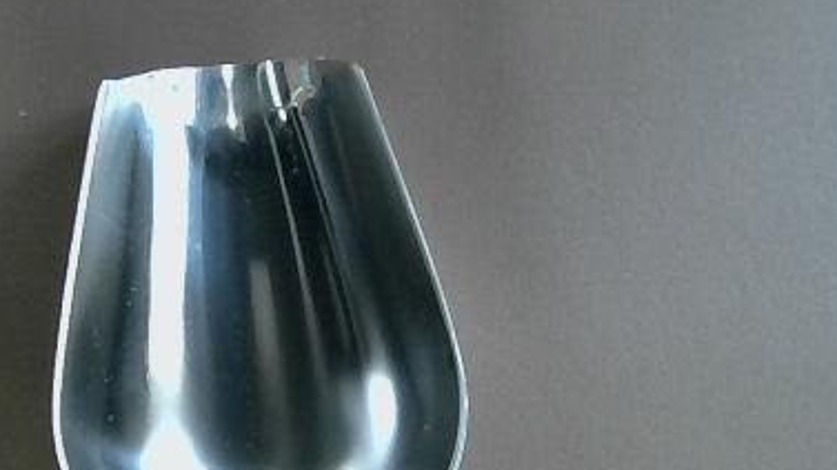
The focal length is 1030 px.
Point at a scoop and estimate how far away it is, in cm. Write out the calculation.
Pixel: (260, 393)
Edges: (63, 467), (454, 467)
Apparent size = 454 - 63 = 391 px
Actual size ~ 9.2 cm
Distance from the camera = focal length * actual size / apparent size = 1030 * 9.2 / 391 = 24.2 cm
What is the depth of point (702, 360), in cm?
28.6
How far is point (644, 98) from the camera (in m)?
0.291
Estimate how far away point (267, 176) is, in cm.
26.7
